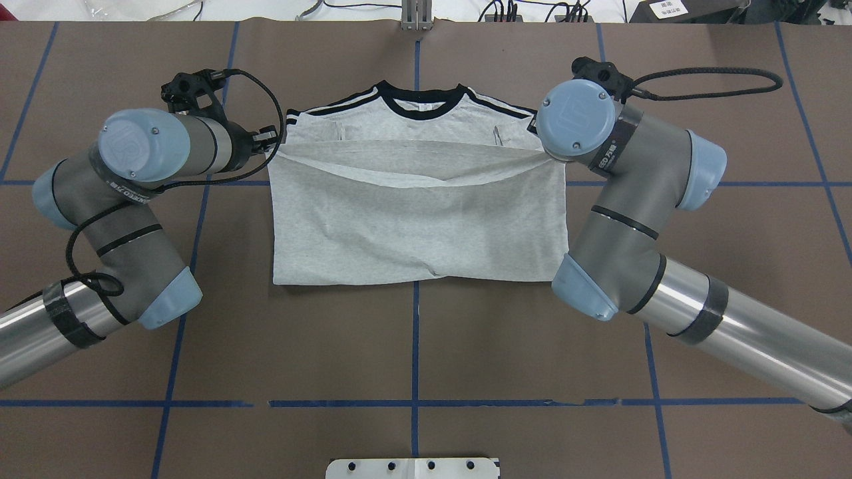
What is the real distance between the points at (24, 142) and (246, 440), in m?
0.742
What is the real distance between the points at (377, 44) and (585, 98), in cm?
67.7
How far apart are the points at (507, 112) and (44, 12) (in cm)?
117.7
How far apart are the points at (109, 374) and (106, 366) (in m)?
0.016
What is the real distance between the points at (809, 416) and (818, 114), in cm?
62.1
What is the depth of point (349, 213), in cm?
86.1
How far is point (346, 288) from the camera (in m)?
0.825
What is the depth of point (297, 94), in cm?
97.2
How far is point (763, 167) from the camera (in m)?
0.920
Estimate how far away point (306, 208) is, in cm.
85.9
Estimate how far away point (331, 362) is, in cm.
78.1
